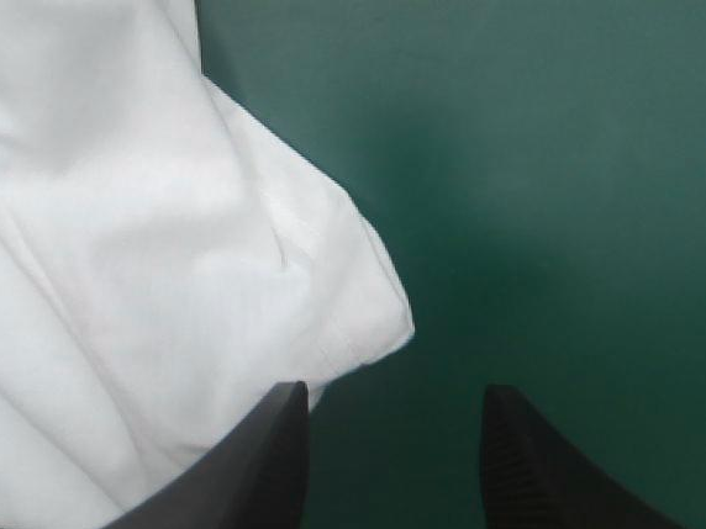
How far would my fingertips travel in a straight line to get to the T-shirt at (x=142, y=246)?

3.3 in away.

